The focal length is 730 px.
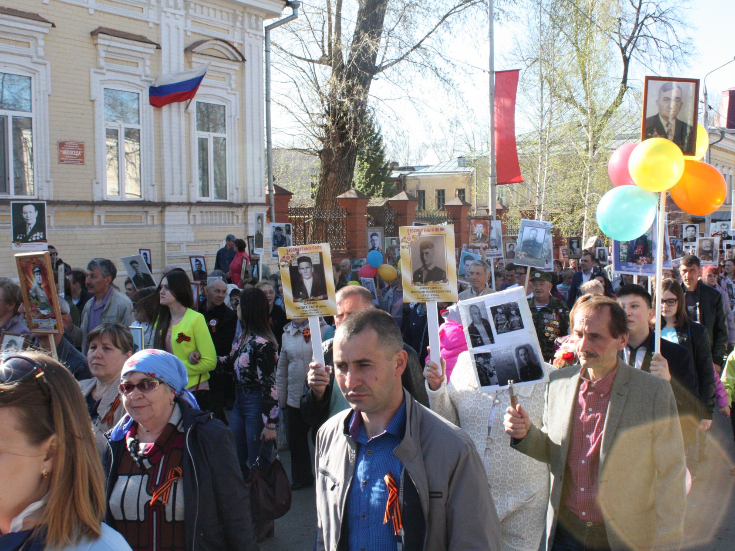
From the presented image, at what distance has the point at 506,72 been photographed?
17967 millimetres

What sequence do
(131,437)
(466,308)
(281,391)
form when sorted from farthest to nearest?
(281,391) → (466,308) → (131,437)

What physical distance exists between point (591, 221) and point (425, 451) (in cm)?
2762

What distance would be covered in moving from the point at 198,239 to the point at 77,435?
15.5 metres

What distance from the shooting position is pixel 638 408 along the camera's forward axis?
128 inches

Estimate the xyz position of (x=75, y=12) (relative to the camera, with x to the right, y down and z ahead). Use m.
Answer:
(-5.81, -5.24, 14.57)

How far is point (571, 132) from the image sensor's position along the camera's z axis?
93.0 ft

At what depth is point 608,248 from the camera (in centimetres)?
2055

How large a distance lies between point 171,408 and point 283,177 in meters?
41.1

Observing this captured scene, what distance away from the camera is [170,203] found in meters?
16.3

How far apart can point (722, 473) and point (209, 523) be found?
223 inches

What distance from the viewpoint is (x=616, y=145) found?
93.0 feet

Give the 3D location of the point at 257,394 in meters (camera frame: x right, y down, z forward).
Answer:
(-0.89, 0.96, 5.90)

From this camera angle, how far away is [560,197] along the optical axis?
100 feet

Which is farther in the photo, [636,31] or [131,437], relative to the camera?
[636,31]

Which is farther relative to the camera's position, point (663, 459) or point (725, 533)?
point (725, 533)

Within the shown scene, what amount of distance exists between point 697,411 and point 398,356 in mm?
3431

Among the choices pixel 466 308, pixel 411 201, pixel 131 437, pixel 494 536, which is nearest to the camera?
pixel 494 536

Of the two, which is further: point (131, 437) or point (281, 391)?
point (281, 391)

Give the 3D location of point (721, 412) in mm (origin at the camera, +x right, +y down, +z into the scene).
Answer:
(2874, 1111, 5835)

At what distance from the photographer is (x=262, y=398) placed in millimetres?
5845

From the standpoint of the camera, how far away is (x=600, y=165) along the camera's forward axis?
92.3ft

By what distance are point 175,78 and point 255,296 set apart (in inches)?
446
